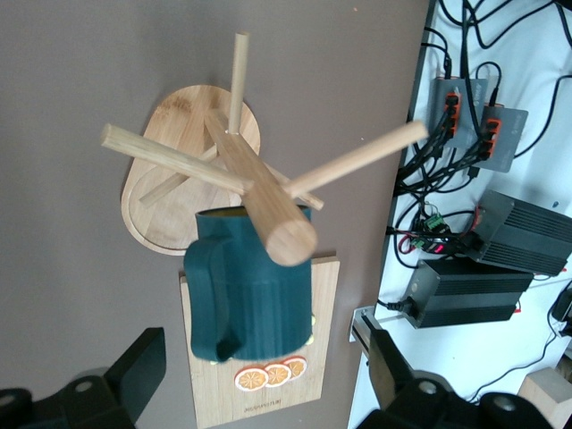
Tell me whether the cup located at column 255, row 286 is left or right of the end effector. Reply in plain English.
Relative to the gripper, the cup located at column 255, row 286 is on the left.
In gripper-forward terms, how far away is the cup located at column 255, row 286 from the tips? In centimeters, please. Reply in plain English.
Only counting the approach direction, the cup located at column 255, row 286 is forward of the fingertip plane by 5 centimeters.
Identify whether the end effector should move up or down in the wrist image to point at the cup located at column 255, row 286. Reply in plain English.
As shown by the wrist cam, the gripper reaches the cup located at column 255, row 286 in aim by moving up.
